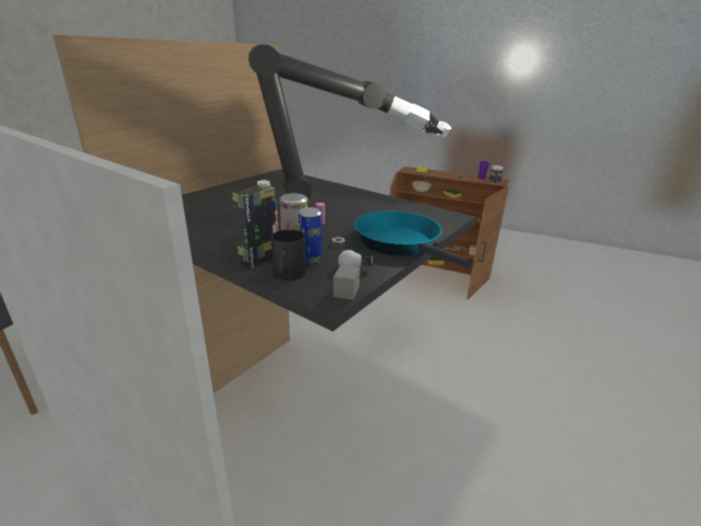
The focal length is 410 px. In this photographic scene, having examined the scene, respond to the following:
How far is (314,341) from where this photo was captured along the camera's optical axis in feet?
7.371

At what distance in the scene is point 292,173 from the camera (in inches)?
47.34

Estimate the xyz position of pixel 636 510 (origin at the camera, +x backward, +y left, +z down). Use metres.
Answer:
(-1.460, -1.011, 0.872)

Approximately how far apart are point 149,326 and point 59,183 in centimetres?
24.4

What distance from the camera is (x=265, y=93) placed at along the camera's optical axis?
1.093 meters

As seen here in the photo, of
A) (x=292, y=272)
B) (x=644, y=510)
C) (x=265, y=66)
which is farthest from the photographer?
(x=644, y=510)

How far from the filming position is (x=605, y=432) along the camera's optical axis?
1.760 meters

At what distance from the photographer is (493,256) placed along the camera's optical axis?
9.297ft

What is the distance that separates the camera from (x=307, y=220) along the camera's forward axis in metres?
0.948

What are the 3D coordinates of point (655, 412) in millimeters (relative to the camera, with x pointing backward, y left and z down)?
(-1868, -1379, 676)

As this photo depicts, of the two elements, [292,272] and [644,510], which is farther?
[644,510]

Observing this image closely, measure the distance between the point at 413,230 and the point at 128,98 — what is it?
0.928m

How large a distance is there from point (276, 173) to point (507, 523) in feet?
5.095

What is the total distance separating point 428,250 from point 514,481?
1087 mm

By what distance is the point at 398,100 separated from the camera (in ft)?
4.152

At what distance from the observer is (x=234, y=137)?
1568 mm

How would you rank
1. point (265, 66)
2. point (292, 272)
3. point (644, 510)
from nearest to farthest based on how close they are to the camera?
point (292, 272) → point (265, 66) → point (644, 510)

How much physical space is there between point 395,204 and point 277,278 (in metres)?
0.635

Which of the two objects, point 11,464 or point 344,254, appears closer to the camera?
point 344,254

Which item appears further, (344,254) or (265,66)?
(265,66)

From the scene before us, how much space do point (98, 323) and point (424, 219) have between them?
84.8 centimetres

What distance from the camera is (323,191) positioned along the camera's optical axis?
5.066 feet

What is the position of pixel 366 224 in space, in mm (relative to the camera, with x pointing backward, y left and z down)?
(-1201, -46, -113)
